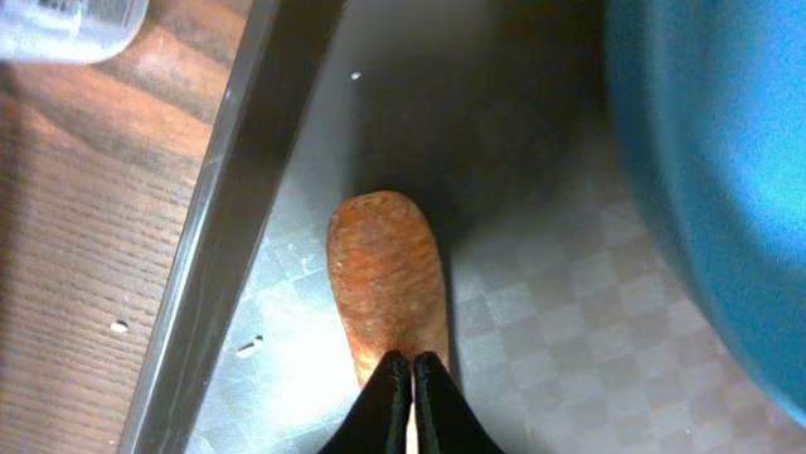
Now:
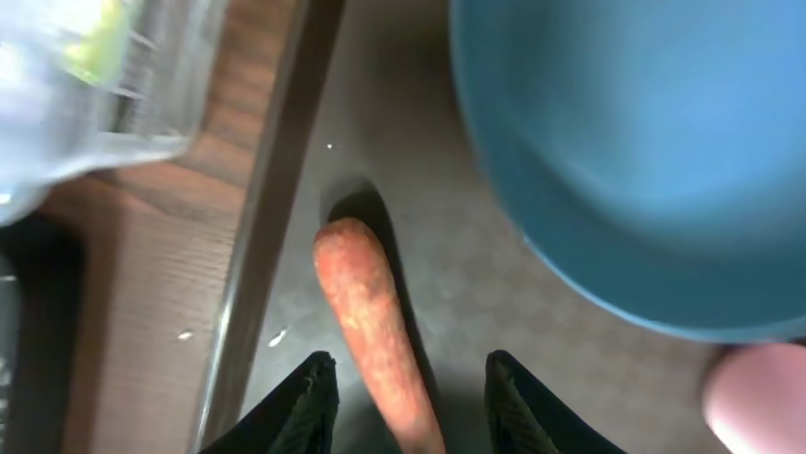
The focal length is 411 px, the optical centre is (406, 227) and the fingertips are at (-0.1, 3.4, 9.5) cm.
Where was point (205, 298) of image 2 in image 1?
[150, 279]
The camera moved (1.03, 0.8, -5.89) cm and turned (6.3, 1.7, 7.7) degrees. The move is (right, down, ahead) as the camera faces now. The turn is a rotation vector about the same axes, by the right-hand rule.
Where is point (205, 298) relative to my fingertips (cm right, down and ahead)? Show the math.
In image 1: (150, 279)
Lens distortion: small
Corrected for the turn = (150, 279) rotated by (-6.3, -1.7, -7.7) degrees = (139, 364)
Parallax in x = 139 - 205 = -66 px
Pixels from centre = 139 - 406 = -267 px
Depth = (focal length * move right - pixels from centre * move ahead) / parallax = (411 * 1.03 - (-267) * (-5.89)) / (-66) = (423.33 - 1572.63) / (-66) = -1149.3 / (-66) = 17.4 cm
Right of the camera = (x - centre x) * depth / focal length = (205 - 406) * 17.4 / 411 = -8.5 cm
Down from the camera = (y - centre y) * depth / focal length = (298 - 227) * 17.4 / 411 = 3.0 cm
Offset = (right, down, depth) - fingertips = (-8.5, 3.0, 17.4) - (-0.1, 3.4, 9.5) = (-8.4, -0.4, 7.9) cm
Between the fingers? no
